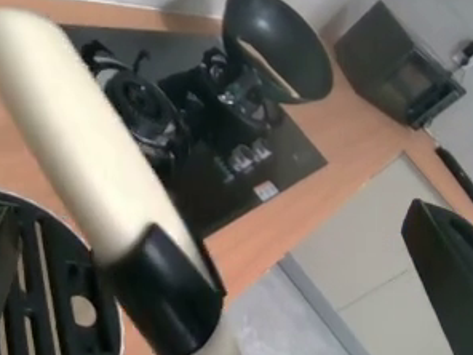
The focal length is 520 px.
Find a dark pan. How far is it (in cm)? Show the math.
Pixel: (283, 39)
Endpoints: (227, 1), (326, 93)
Size in the image = sqrt((326 - 227)^2 + (93 - 1)^2) = 135 px
Physical size ≈ 27.0 cm
Distance from the camera = focal length * physical size / size in the image = 520 * 27.0 / 135 = 104.0 cm
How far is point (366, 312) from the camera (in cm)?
207.6
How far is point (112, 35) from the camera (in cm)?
86.9
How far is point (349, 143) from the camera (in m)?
1.366
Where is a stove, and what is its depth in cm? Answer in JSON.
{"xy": [146, 101], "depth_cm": 77.6}
